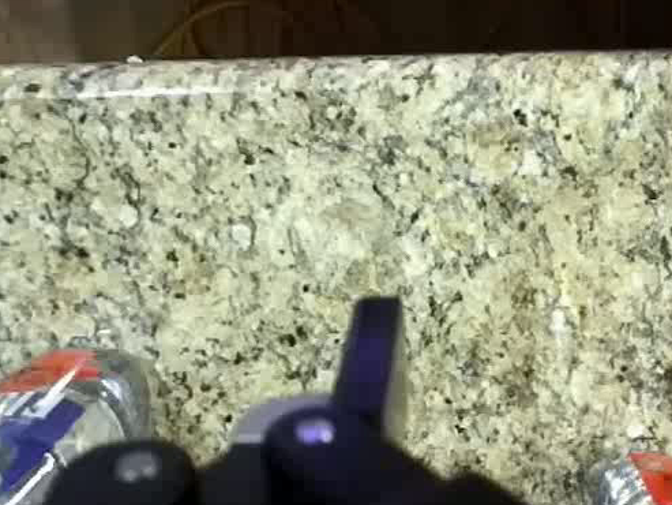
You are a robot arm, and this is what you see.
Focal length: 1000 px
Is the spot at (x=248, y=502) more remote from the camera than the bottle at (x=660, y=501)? no
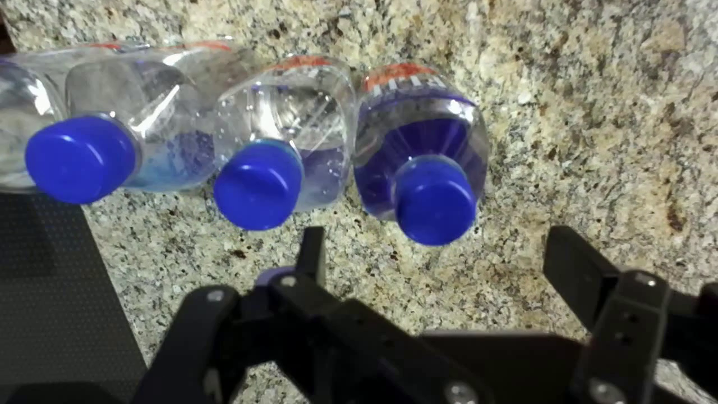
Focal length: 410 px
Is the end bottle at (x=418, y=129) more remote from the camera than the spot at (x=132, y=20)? no
